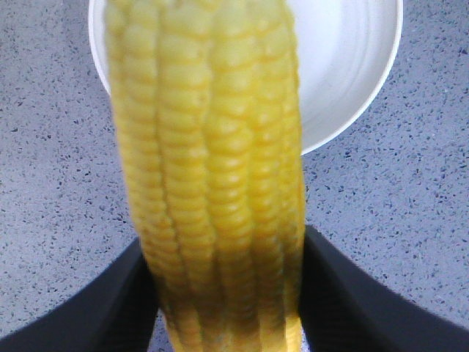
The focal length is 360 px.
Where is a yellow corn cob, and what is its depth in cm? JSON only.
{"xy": [204, 78], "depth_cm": 7.0}
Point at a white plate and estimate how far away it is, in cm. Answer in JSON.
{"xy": [349, 38], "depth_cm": 24.0}
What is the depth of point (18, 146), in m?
0.265
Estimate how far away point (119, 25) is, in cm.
7.0
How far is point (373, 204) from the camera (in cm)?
23.9
